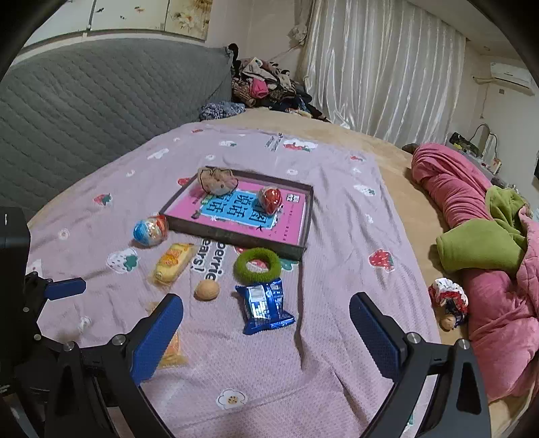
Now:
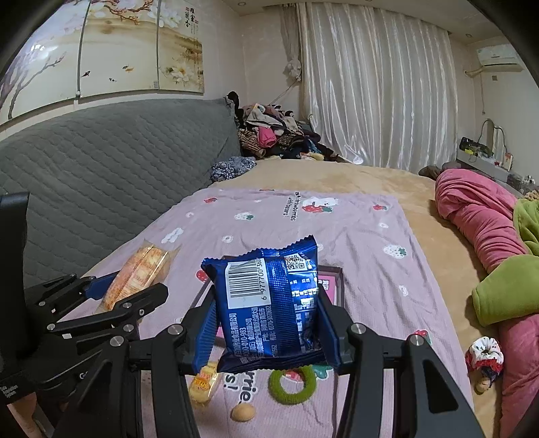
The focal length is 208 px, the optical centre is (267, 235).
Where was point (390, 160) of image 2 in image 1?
[377, 133]
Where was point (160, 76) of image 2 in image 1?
[167, 19]
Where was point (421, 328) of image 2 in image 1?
[384, 250]
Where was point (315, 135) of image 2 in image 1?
[307, 96]
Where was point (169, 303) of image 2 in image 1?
[148, 202]
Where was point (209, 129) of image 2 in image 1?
[205, 72]
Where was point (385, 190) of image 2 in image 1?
[365, 150]
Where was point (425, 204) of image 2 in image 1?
[401, 169]
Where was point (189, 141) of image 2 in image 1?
[185, 79]
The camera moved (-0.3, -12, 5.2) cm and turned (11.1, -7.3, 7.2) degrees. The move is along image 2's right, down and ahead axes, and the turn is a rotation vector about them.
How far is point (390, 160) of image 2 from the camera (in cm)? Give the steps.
Same point in image 1: (377, 133)
Lens distortion: too large to triangulate
Depth ≈ 215.3 cm
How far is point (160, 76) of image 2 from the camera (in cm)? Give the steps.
Same point in image 1: (167, 19)
Lens distortion: too large to triangulate
Depth ≈ 92.6 cm
